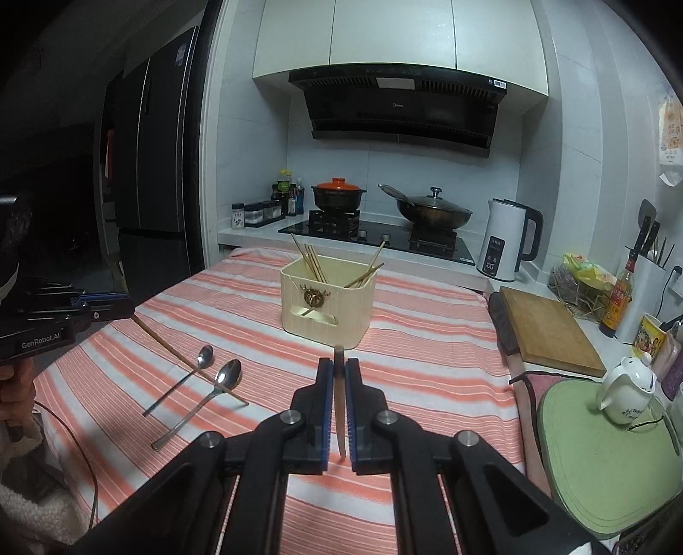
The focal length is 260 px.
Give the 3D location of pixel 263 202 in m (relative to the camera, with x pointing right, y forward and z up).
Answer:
(-0.353, 1.170, 0.446)

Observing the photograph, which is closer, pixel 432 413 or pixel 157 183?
pixel 432 413

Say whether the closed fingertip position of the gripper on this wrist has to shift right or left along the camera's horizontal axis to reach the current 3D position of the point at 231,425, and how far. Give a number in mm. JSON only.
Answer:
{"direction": "left", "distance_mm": 145}

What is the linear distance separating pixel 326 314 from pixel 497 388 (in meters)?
0.33

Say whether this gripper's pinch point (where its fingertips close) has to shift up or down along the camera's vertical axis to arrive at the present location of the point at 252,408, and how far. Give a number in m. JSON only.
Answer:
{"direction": "down", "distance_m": 0.126}

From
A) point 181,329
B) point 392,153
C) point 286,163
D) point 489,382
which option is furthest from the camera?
point 286,163

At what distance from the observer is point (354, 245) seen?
902 mm

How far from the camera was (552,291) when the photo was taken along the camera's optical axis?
2.159 feet

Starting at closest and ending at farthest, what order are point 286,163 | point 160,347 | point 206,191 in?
point 160,347 → point 206,191 → point 286,163

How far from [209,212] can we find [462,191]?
1.17 metres

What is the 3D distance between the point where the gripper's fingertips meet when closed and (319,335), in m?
0.36

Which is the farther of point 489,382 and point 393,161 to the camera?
point 393,161

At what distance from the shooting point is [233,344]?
46.3 cm

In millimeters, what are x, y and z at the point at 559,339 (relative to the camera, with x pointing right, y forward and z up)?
(450, 382, -89)

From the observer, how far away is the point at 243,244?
0.97 metres

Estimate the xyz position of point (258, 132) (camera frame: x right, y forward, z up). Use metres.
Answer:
(-0.379, 1.047, 0.782)

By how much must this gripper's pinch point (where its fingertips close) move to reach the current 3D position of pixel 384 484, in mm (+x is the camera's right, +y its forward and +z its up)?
(54, 115, -185)

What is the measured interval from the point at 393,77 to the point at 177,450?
3.998ft

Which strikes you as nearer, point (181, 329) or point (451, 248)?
point (181, 329)

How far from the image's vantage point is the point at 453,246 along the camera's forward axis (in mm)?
944

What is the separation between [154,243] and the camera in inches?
43.33

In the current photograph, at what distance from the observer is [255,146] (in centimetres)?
106.8

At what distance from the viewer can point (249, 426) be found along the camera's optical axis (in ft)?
1.01

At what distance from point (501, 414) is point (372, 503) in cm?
24.2

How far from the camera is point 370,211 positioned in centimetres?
134.2

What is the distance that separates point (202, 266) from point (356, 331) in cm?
83.2

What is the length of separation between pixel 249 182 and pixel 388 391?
1.11m
